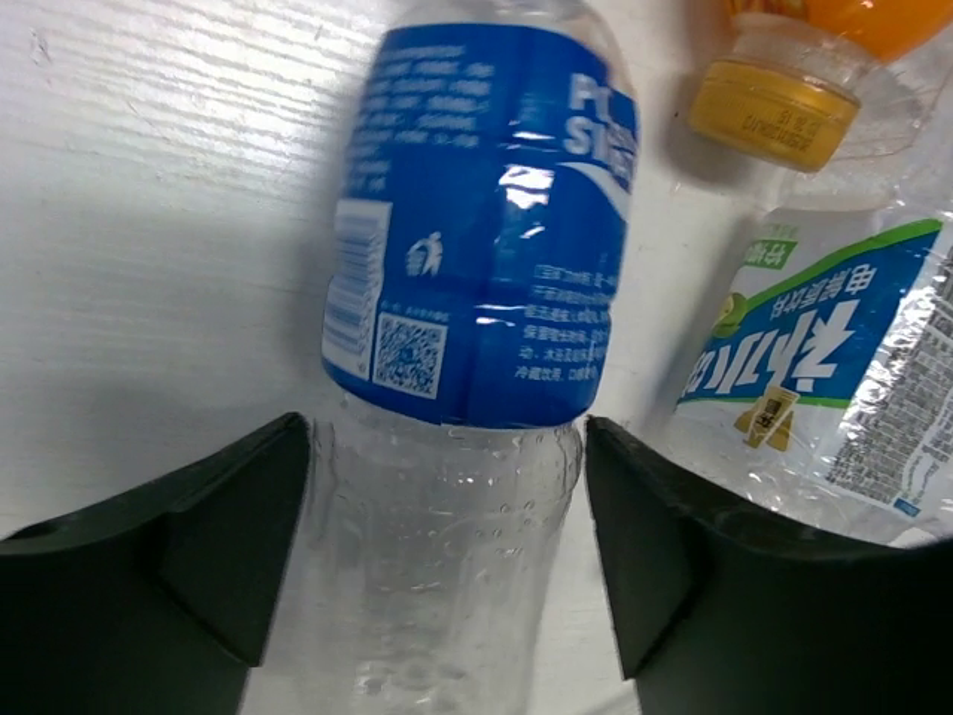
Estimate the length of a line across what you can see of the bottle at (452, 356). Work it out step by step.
Real span ≈ 5.5 cm
Edges: (323, 339), (597, 377)
Apparent span = √((597 − 323)² + (377 − 339)²) = 277 px
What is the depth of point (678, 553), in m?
0.083
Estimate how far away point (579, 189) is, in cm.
10.3
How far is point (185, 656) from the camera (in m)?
0.086
